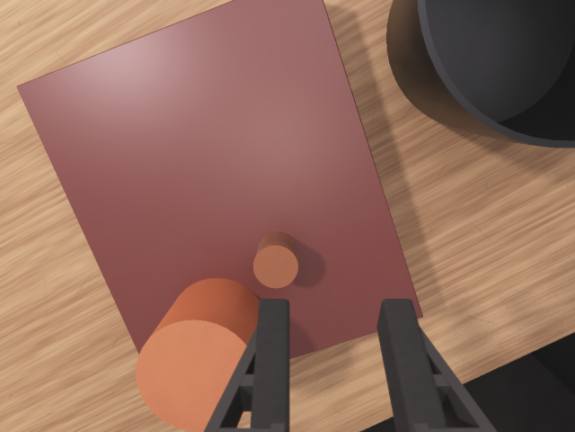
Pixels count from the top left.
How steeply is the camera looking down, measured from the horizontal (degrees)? 79
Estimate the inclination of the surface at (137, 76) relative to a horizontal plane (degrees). 0
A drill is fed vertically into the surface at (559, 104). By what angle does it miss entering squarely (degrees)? 84
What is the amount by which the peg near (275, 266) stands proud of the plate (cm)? 2.5
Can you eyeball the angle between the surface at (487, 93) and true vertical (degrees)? 90
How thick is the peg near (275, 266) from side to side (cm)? 2.0
